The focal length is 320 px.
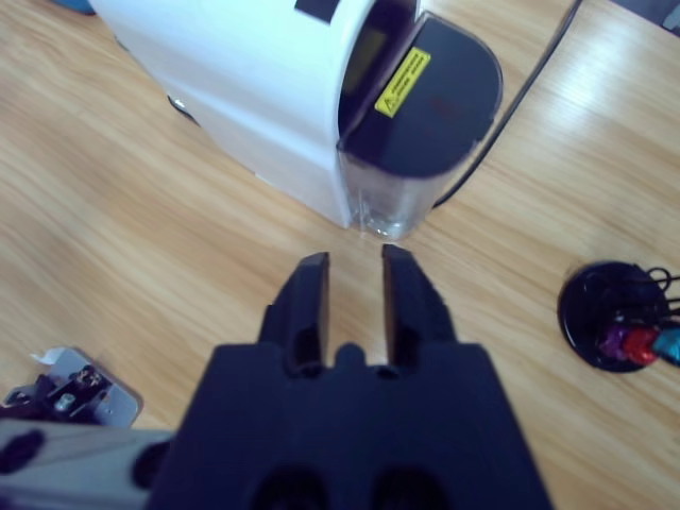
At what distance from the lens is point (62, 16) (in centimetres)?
41.9

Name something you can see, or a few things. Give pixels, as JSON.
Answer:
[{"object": "clear water tank", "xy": [409, 159]}]

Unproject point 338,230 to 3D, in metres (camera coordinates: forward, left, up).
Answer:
(0.349, 0.012, 0.045)

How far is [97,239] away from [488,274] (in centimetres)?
44.2

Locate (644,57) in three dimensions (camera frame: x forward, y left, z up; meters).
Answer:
(0.356, -0.351, 0.253)

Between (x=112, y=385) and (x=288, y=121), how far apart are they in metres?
0.33

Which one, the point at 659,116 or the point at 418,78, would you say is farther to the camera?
the point at 659,116

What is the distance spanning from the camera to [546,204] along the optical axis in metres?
0.34

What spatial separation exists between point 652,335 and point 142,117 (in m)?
0.56

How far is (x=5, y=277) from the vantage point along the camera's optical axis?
364 mm

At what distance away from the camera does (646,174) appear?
337 millimetres

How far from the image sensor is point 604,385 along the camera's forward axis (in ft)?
1.02

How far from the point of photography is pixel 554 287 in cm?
32.6

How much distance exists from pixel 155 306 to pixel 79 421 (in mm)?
129

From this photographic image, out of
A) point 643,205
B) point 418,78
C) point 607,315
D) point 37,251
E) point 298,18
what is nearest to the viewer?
point 298,18

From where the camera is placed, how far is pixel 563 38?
0.37 meters

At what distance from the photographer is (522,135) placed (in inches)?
13.86

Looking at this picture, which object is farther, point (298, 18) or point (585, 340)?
point (585, 340)
